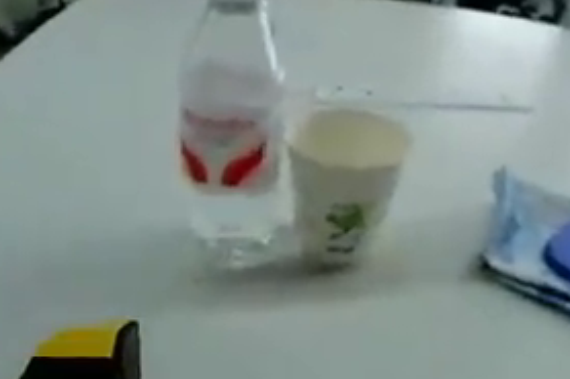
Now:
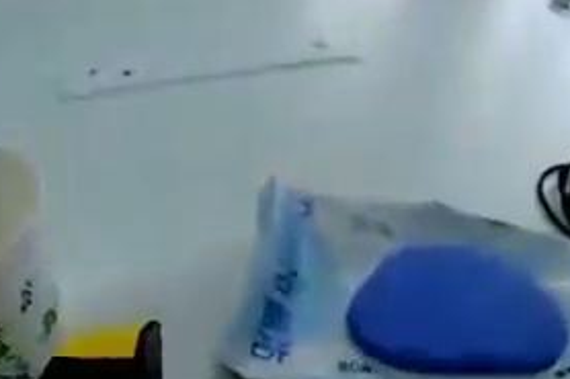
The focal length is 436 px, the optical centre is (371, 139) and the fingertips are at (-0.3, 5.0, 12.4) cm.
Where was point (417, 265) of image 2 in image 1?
out of view
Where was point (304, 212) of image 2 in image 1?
[518, 190]
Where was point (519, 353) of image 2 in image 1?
out of view
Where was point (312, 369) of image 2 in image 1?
[526, 270]
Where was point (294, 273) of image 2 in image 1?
[515, 220]
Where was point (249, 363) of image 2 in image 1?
[495, 259]
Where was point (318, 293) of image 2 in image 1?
[528, 234]
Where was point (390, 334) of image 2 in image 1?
[568, 262]
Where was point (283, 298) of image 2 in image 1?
[511, 231]
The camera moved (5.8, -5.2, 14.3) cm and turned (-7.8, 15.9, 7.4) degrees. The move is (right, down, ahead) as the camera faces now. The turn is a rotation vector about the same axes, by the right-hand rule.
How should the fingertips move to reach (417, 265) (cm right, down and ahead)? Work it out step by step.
In image 1: out of view, so can't triangulate
Depth ≈ 21.3 cm
Right of the camera ≈ 2.3 cm
Down from the camera ≈ 6.4 cm
From the fingertips = (right, down, depth) − fingertips = (2.3, 6.4, 21.3) − (-0.3, 5.0, 12.4) = (2.6, 1.4, 8.9) cm
Between the fingers? no
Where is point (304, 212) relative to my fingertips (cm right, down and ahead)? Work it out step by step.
In image 1: (518, 190)
Lens distortion: small
Corrected for the turn = (518, 190) rotated by (7.8, -15.9, -7.4) degrees = (393, 118)
Shift in y = 118 − 212 = -94 px
Pixels from centre = 118 − 139 = -21 px
Depth = (focal length × move down − pixels from centre × move ahead) ÷ shift = (436 × (-5.2) − (-21) × 14.3) ÷ (-94) = (-2267.2 − (-300.3)) ÷ (-94) = -1966.9 ÷ (-94) = 20.9 cm
Right of the camera = (x − centre x) × depth ÷ focal length = (304 − 371) × 20.9 ÷ 436 = -3.2 cm
Down from the camera = (y − centre y) × depth ÷ focal length = (212 − 139) × 20.9 ÷ 436 = 3.5 cm
From the fingertips = (right, down, depth) − fingertips = (-3.2, 3.5, 20.9) − (-0.3, 5.0, 12.4) = (-2.9, -1.5, 8.5) cm
Between the fingers? no
